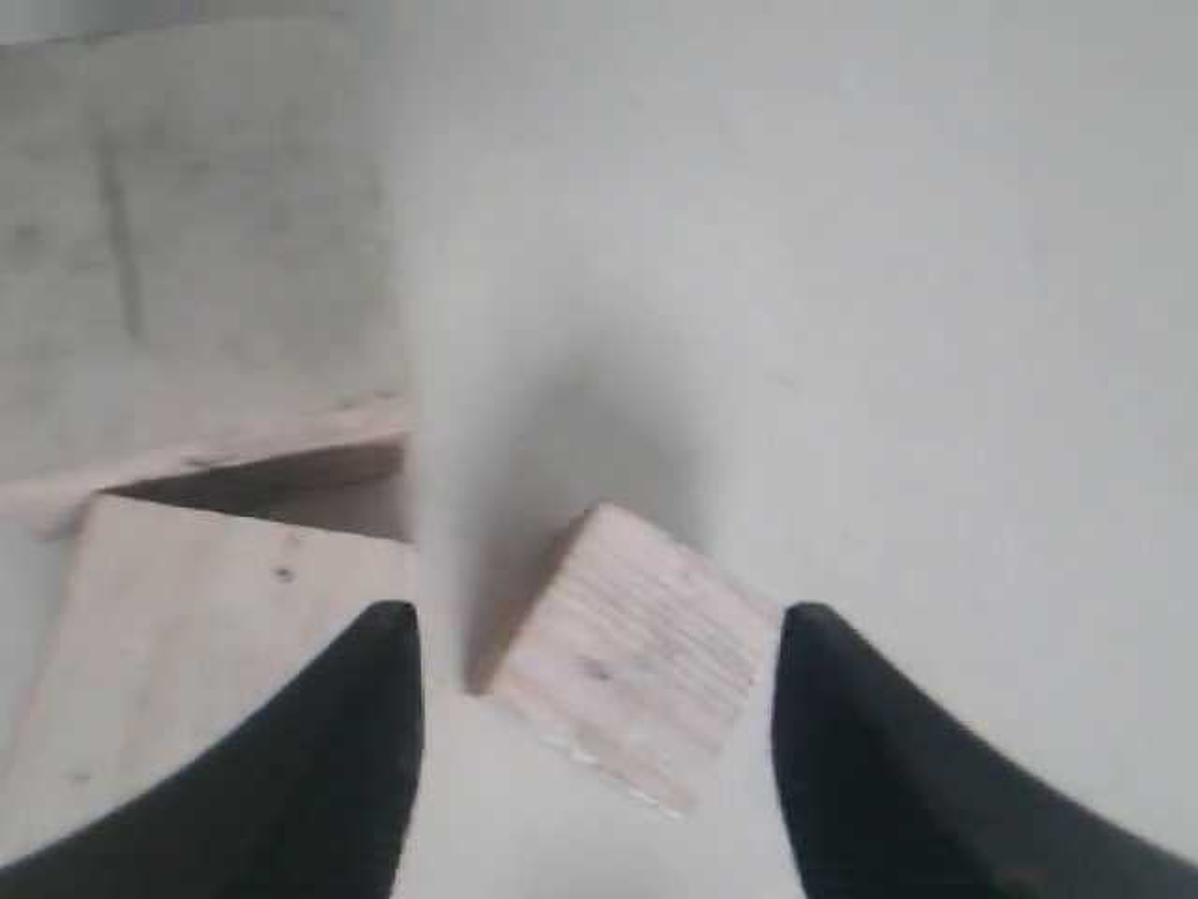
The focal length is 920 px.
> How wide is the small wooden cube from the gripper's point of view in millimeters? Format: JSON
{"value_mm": 49}
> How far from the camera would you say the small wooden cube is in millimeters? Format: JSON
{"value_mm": 192}
